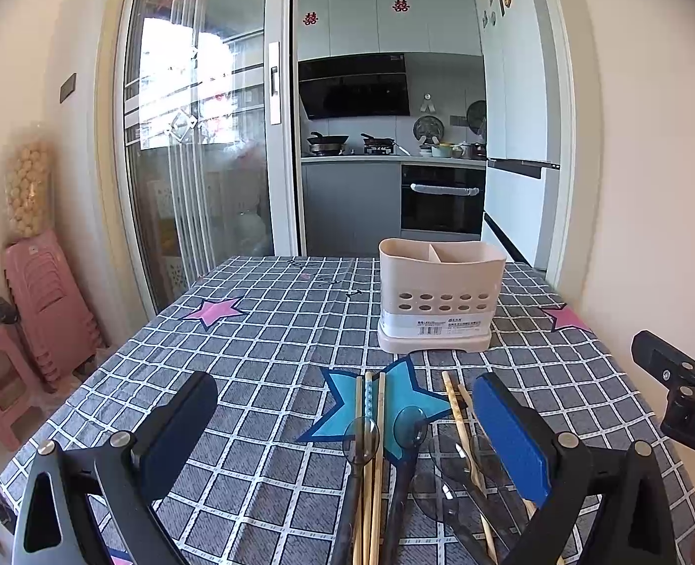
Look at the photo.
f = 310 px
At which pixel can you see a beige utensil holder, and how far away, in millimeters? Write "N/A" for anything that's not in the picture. <440, 294>, 348 millimeters
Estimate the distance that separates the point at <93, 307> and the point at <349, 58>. 2295 millimeters
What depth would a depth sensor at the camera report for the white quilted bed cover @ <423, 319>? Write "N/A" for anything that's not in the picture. N/A
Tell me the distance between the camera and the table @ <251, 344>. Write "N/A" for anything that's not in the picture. 410 millimeters
